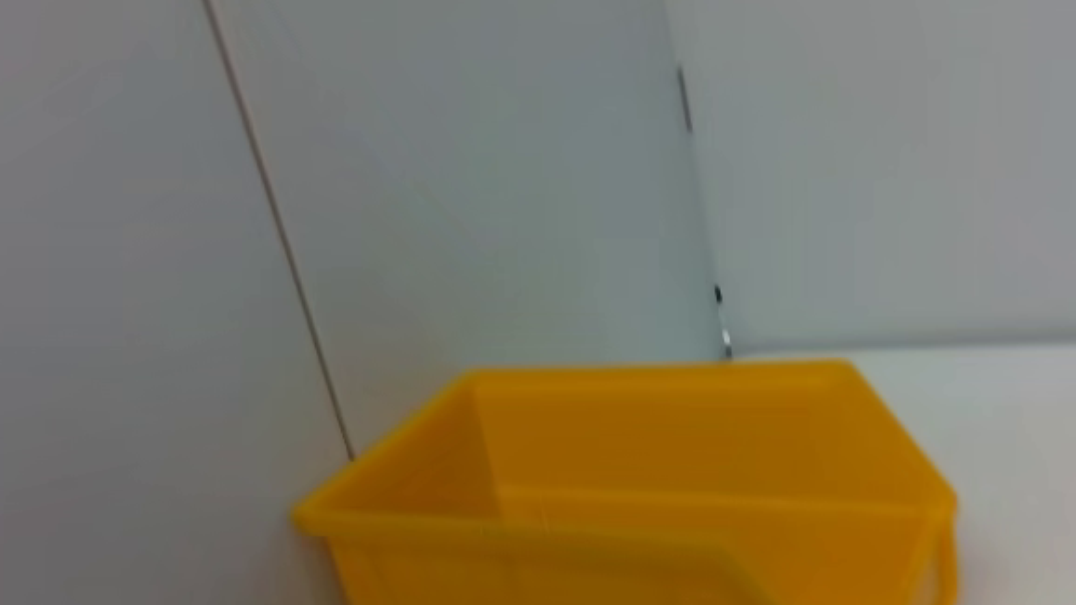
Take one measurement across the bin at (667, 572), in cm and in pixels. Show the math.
True size ≈ 23.8 cm
Edge pixels: (347, 601), (955, 586)
Apparent size = √((955 - 347)² + (601 - 586)²) = 608 px
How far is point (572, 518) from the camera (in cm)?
53.6
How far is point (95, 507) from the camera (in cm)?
37.5
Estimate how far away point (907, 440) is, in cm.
44.4
